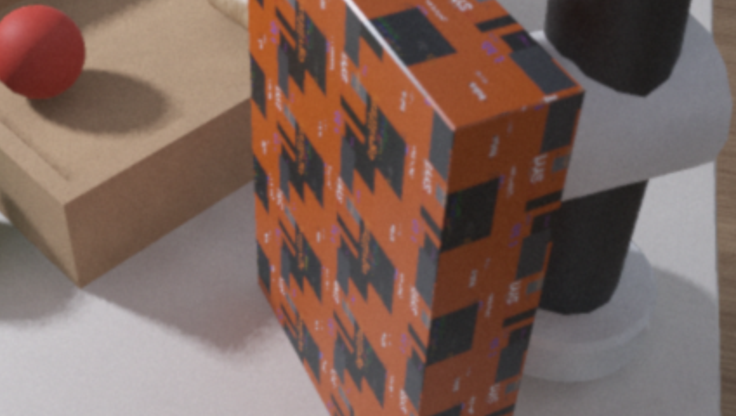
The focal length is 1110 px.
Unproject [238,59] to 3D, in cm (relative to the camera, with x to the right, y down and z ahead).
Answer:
(-10.0, -11.5, 85.6)

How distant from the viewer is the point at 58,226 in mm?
664

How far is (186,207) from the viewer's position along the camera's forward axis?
728 mm

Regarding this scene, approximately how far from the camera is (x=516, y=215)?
0.431 metres

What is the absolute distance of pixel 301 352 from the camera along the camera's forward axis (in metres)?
0.654

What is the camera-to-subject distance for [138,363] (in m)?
0.656

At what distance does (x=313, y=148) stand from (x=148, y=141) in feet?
0.632

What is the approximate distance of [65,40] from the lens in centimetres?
77.7

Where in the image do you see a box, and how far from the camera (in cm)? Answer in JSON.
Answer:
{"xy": [398, 181], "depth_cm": 43.9}

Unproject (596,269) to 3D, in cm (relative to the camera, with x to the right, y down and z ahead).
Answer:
(12.6, 3.4, 62.5)

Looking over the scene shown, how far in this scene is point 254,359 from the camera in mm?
662

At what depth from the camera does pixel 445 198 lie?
40.3 centimetres
